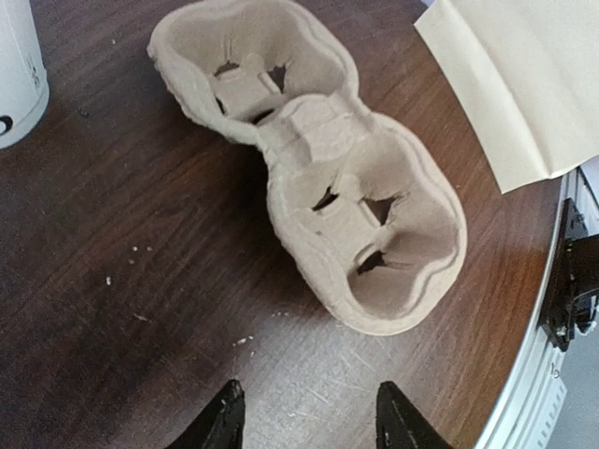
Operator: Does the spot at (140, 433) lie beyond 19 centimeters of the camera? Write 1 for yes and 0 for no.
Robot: 0
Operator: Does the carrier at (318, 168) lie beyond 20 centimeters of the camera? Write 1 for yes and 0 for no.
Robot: 0
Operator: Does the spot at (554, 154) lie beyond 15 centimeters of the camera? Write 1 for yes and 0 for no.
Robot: 1
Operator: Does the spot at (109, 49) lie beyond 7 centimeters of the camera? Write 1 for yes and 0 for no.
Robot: 1
